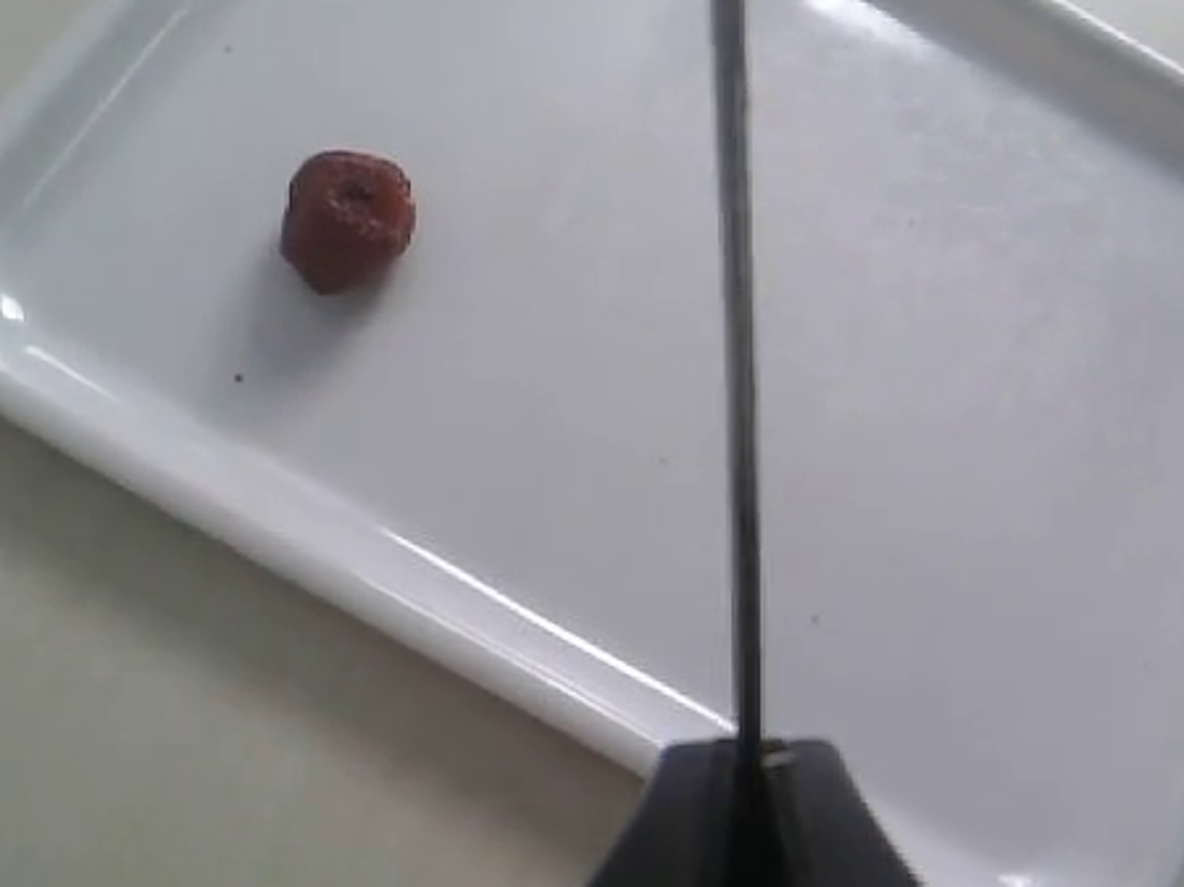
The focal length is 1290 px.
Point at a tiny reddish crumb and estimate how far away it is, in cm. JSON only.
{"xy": [351, 214], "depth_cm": 24.0}
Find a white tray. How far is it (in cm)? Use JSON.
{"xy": [1074, 306], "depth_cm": 28.1}
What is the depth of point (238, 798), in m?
0.23
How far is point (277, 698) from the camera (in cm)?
23.4
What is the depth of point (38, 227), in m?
0.25
